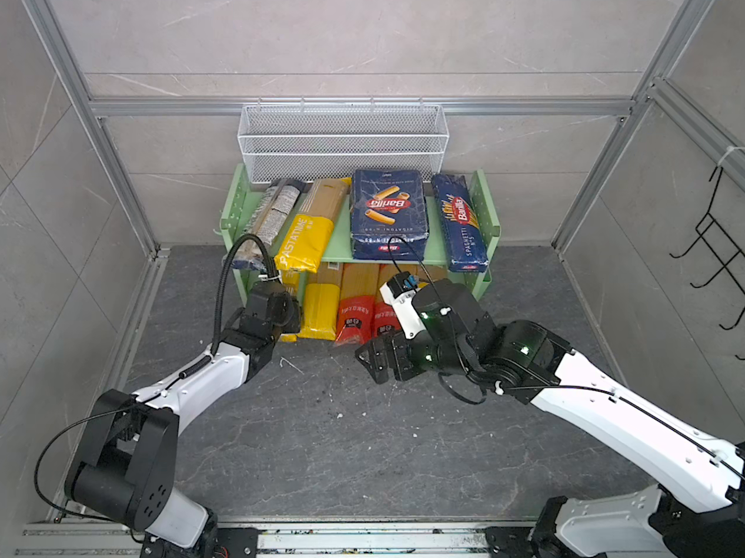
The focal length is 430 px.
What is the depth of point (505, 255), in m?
1.213
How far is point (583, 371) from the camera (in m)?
0.460
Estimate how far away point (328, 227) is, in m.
0.851
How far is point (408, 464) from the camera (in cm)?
84.9
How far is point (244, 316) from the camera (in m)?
0.699
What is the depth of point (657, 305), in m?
0.906
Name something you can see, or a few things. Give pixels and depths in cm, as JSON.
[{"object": "blue Barilla spaghetti box", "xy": [461, 225], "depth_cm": 83.2}, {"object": "blue Barilla pasta bag", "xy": [388, 209], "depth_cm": 82.7}, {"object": "aluminium base rail", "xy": [440, 545], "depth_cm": 76.5}]
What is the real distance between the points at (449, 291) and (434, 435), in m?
0.495
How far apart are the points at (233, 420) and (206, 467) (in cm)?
10.2
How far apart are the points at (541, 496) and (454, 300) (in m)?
0.567
